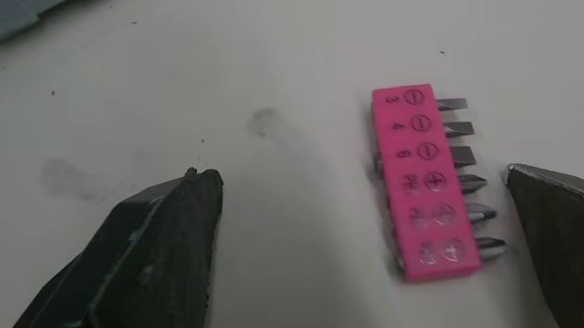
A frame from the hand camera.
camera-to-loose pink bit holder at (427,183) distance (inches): 4
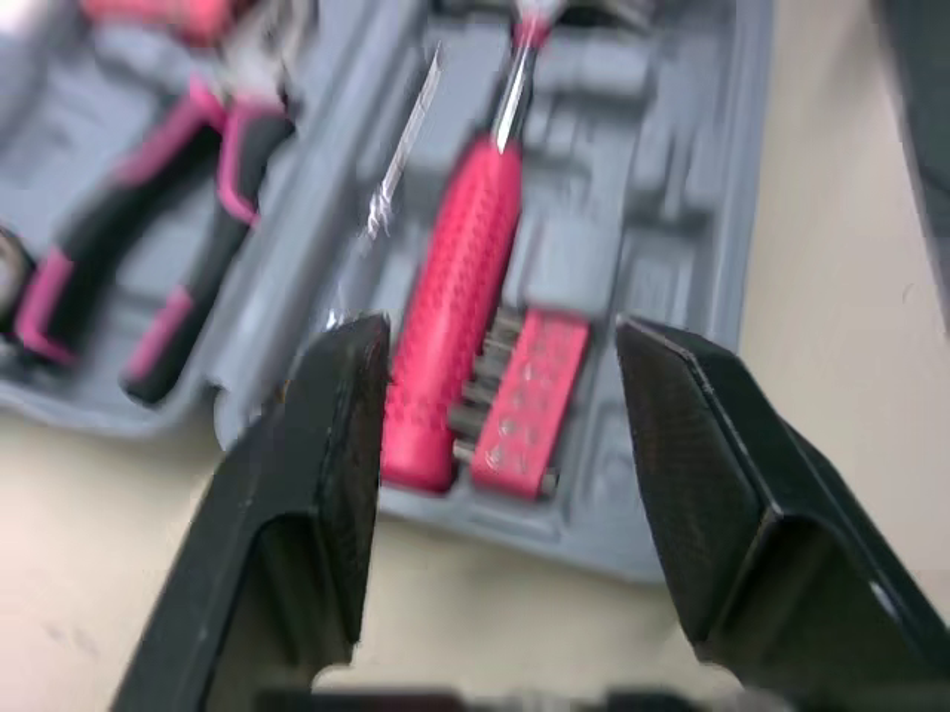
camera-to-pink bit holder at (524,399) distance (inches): 6
